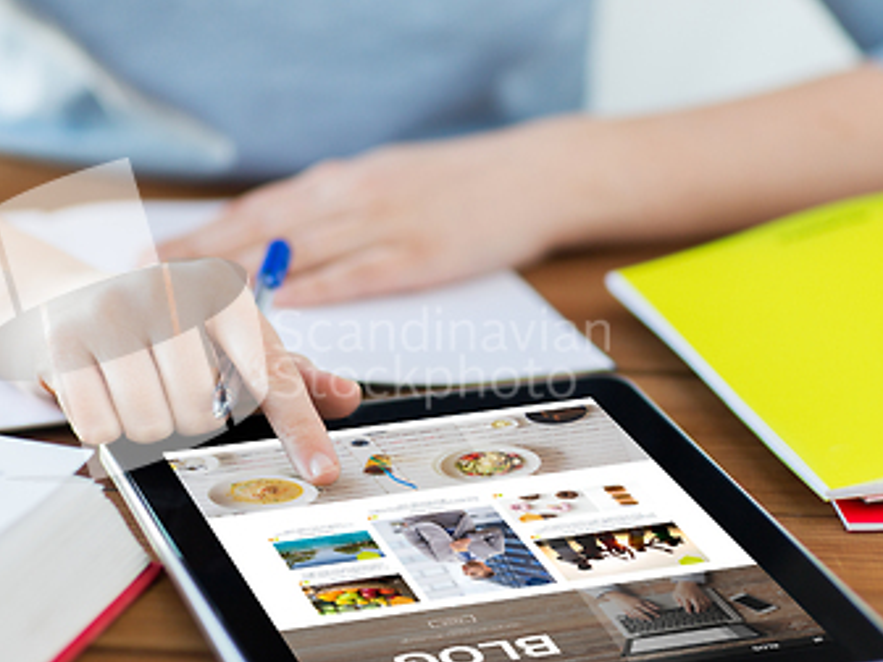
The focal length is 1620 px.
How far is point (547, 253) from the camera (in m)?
0.810
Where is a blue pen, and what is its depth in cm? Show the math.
Location: (264, 303)
Edges: (216, 416), (285, 240)
Span in pixels = sqrt((285 - 216)^2 + (416 - 240)^2) = 189 px
Real span ≈ 8.5 cm
Depth = focal length * real span / span in pixels = 1620 * 8.5 / 189 = 72.9 cm
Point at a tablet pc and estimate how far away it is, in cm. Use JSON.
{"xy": [498, 576], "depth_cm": 54.2}
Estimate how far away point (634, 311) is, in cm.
73.2
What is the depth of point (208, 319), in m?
0.618
